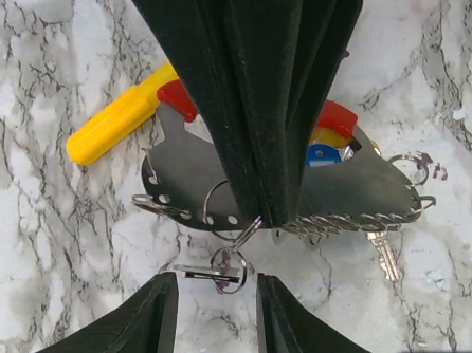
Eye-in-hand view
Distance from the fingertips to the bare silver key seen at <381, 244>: 13 centimeters.
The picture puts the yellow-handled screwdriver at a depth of 23 centimeters.
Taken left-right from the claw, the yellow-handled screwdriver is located 5 centimeters left.
